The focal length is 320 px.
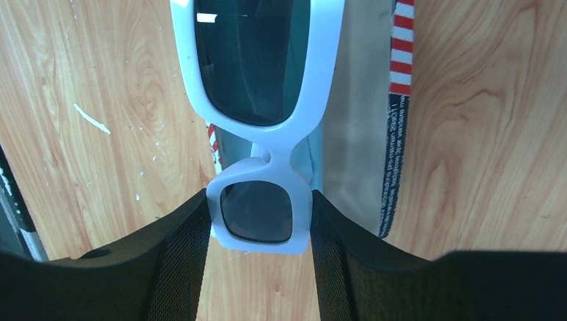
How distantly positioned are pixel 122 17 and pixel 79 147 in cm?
11.9

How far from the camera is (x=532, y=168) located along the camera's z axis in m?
0.176

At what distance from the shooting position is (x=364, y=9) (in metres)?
0.155

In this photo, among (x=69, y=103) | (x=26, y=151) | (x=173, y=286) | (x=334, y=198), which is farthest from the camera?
(x=26, y=151)

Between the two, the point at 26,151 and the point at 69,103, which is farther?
the point at 26,151

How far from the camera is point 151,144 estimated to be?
9.15 inches

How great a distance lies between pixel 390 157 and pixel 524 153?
3.56 inches

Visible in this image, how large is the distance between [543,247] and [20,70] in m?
0.378

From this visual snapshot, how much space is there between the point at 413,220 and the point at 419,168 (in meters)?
0.039

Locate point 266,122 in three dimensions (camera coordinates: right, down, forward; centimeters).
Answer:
(-0.6, -1.2, 10.3)

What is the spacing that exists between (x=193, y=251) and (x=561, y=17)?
0.607ft

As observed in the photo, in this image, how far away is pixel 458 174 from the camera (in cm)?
18.7

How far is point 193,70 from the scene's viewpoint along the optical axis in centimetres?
9.2

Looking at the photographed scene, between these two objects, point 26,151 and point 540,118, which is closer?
point 540,118

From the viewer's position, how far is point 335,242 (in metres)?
0.086

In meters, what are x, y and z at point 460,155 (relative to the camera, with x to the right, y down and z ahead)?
(0.101, -0.003, 0.182)

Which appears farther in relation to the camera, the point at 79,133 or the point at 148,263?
the point at 79,133

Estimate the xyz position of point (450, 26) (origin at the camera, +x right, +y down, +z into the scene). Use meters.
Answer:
(0.082, -0.066, 0.154)

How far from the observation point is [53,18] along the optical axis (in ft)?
0.668

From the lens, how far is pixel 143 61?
0.202 metres

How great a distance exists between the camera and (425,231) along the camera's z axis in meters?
0.210

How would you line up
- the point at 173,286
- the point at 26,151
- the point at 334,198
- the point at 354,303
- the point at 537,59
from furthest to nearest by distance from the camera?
the point at 26,151 → the point at 334,198 → the point at 537,59 → the point at 173,286 → the point at 354,303

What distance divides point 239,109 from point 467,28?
0.409 feet
